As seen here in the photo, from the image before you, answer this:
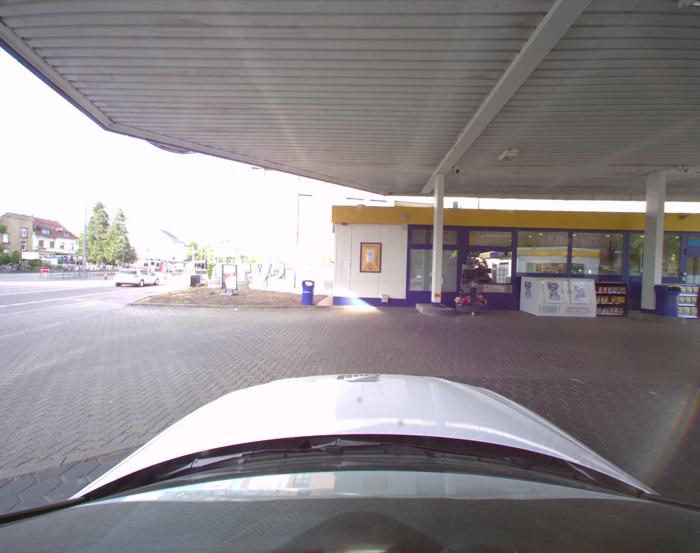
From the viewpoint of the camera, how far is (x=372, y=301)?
30.8ft

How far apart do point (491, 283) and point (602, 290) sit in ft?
11.1

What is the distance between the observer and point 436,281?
8.36m

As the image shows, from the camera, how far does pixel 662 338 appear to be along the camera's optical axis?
5988 millimetres

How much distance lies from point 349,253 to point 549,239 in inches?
363

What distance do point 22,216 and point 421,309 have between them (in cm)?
9429

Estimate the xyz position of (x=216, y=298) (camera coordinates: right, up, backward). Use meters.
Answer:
(-6.15, -1.04, -11.60)

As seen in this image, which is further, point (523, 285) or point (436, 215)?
point (523, 285)

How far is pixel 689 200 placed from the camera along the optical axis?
10.4 metres

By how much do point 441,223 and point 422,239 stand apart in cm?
116

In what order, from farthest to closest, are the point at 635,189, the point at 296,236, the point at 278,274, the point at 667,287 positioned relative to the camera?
the point at 296,236, the point at 278,274, the point at 635,189, the point at 667,287

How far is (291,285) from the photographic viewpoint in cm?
1596

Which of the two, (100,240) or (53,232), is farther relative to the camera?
(53,232)

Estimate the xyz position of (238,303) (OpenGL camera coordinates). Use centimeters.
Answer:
(-449, -110, -1010)

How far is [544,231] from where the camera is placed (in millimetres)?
9244

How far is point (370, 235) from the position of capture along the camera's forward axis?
9360 mm

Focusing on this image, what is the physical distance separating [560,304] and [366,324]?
6.33 metres

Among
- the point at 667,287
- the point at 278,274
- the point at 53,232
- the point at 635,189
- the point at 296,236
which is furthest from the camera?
the point at 53,232

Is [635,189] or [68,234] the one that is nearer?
[635,189]

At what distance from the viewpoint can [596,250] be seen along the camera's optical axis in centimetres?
1400

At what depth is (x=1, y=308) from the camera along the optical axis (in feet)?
34.1

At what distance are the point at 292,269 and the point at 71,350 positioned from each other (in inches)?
432

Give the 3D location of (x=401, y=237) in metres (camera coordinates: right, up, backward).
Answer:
(1.67, 1.33, -9.32)
